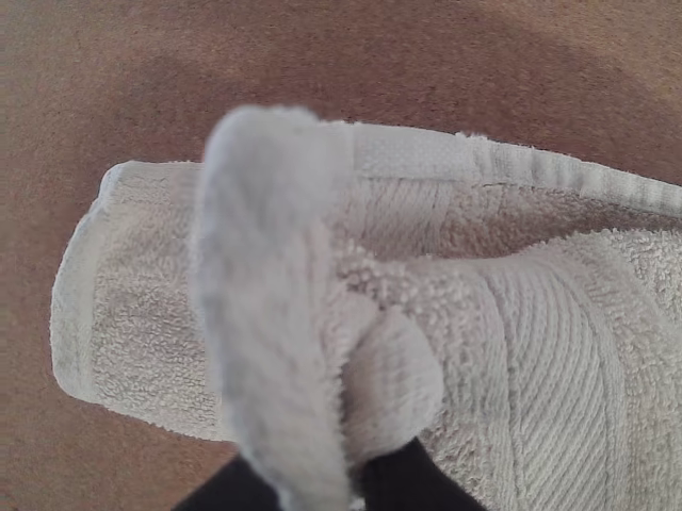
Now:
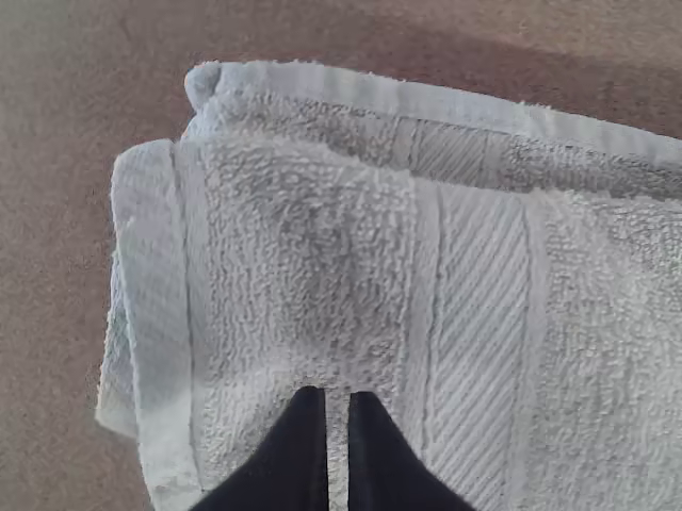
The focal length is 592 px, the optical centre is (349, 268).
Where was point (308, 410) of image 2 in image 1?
on the gripper
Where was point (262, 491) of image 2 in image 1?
on the gripper
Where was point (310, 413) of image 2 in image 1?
on the gripper
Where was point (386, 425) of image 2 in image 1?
on the gripper
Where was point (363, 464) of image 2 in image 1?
on the gripper
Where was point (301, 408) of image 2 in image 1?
on the gripper
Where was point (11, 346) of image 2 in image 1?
out of view
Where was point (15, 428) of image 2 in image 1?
out of view
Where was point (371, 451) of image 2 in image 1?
on the gripper
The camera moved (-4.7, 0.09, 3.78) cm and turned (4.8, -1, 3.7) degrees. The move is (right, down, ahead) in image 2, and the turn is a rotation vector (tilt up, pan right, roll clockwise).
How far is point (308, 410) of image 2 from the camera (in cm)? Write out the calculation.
Match in image 1: it moves with the camera, so can't triangulate
Depth by eye ≈ 8.3 cm
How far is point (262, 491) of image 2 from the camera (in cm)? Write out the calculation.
Match in image 1: it moves with the camera, so can't triangulate
Depth by eye ≈ 5.7 cm
